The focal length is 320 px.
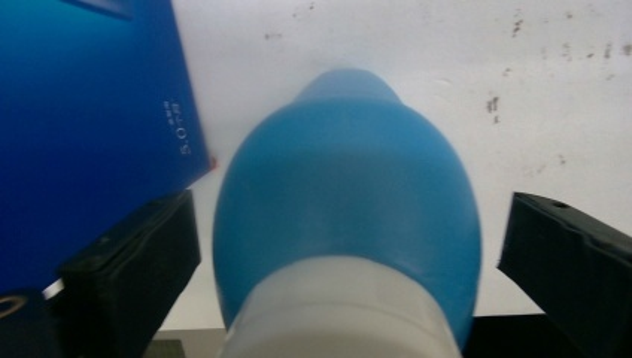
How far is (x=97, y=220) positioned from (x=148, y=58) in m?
0.089

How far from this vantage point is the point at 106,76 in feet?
0.453

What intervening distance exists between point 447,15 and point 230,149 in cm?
15.9

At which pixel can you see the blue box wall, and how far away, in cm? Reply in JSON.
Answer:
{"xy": [82, 127], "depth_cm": 12.3}

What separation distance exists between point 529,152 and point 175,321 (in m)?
0.306

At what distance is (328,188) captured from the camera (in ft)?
0.259

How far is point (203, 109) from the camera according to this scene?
0.217 metres

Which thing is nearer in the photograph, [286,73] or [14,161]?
[14,161]

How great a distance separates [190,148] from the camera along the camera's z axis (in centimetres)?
20.2

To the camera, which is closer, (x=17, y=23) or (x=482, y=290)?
(x=17, y=23)

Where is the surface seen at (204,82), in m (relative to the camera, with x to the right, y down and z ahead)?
(-0.073, -0.063, 0.211)

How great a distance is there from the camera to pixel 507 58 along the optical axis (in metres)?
0.191

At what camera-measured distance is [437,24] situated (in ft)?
0.618

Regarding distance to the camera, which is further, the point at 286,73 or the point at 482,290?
the point at 482,290

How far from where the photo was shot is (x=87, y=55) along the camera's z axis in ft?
0.423

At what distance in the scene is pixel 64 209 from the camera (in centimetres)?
11.3

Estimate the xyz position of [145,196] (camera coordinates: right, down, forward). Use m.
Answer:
(-0.083, 0.008, 0.156)

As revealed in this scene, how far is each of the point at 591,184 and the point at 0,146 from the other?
296mm
